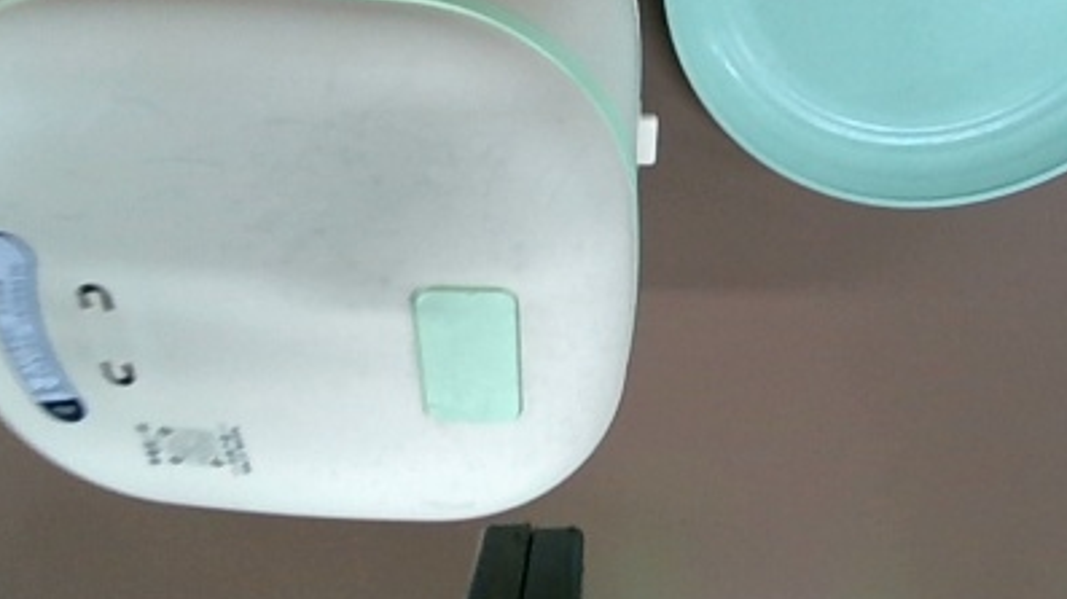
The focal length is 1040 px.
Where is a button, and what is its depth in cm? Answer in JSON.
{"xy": [466, 355], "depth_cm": 25.8}
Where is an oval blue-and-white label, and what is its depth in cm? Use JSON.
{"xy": [28, 326], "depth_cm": 26.2}
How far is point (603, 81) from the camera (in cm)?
27.0
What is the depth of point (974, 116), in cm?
40.9
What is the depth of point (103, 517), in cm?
59.4
